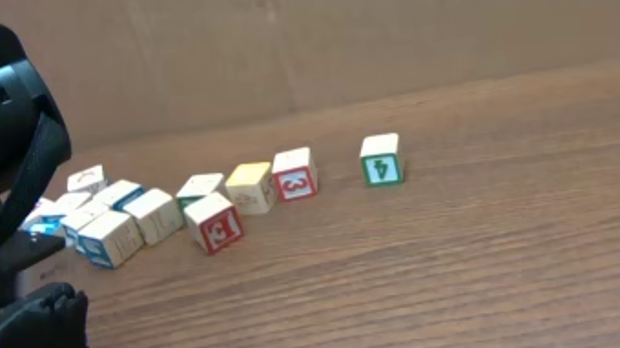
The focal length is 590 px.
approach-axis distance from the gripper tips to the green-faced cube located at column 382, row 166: 338 mm
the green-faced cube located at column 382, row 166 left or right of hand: left
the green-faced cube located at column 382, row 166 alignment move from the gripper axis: left: 17 mm, then down: 175 mm
